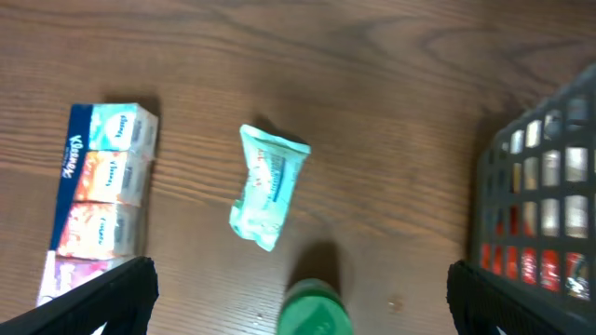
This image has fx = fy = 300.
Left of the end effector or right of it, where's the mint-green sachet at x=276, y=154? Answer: Left.
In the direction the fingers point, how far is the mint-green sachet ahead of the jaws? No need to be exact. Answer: 23 cm.
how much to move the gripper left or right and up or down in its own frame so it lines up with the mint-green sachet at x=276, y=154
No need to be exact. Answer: 2 cm to the left, then 6 cm down.
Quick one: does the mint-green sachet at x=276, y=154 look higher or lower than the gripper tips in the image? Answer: Higher.
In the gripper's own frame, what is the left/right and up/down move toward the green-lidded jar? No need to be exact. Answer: 1 cm to the right, then 15 cm down.
